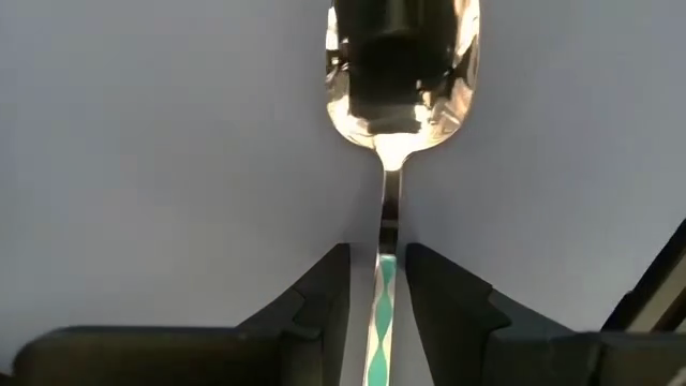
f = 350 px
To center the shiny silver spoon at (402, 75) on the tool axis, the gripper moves 0.1 in right and 2.1 in up.
